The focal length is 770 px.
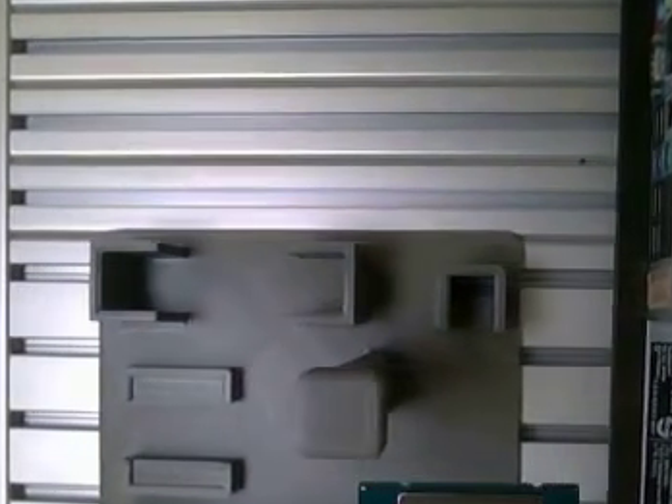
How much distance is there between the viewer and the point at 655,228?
0.344m

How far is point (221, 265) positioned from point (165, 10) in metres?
0.137

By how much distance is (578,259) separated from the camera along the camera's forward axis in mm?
378

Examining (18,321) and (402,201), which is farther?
(18,321)

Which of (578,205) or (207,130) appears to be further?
(207,130)

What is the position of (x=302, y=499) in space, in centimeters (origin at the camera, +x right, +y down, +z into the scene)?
(-1.8, 12.7, 38.4)

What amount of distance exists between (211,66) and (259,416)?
7.21 inches

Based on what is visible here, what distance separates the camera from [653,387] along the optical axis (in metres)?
0.347

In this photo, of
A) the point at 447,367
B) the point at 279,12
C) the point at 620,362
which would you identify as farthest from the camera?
the point at 279,12

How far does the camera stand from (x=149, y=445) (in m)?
0.398

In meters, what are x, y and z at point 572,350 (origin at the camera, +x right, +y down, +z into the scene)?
(0.120, 0.049, 0.374)

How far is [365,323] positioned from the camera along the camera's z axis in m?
0.387

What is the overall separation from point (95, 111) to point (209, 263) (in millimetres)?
103

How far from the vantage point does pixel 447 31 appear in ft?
1.306

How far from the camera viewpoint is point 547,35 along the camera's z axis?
38.9 cm

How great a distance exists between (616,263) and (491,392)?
8.8 centimetres

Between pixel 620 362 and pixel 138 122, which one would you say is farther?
pixel 138 122

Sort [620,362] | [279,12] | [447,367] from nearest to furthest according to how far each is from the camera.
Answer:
1. [620,362]
2. [447,367]
3. [279,12]

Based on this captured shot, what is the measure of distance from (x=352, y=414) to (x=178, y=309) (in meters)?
0.181

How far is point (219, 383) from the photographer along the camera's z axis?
1.266ft

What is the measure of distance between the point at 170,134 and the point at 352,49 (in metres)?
0.104

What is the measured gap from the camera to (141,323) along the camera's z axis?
0.403m

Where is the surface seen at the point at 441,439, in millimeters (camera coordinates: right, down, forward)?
(53, 95, 376)
